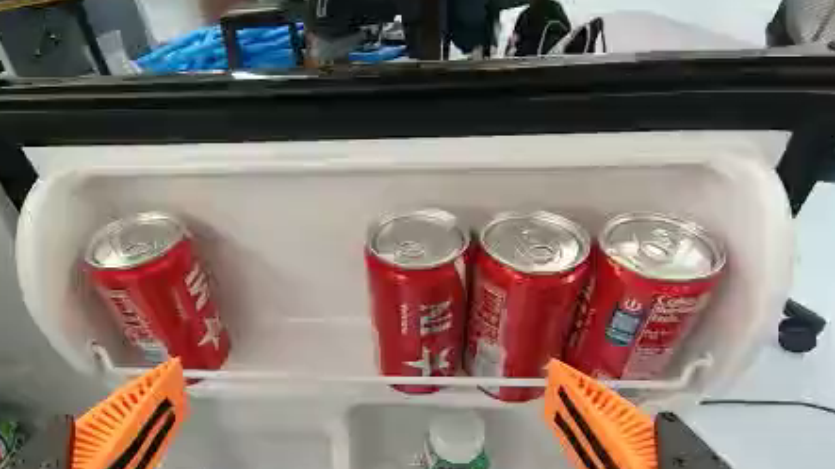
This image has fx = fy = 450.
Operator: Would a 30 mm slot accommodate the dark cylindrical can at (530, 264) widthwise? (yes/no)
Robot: No
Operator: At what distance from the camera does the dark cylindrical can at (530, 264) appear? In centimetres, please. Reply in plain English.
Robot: From where the picture was taken, the dark cylindrical can at (530, 264) is about 21.8 cm away.
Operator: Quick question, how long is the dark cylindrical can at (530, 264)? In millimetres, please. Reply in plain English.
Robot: The length of the dark cylindrical can at (530, 264) is about 93 mm.
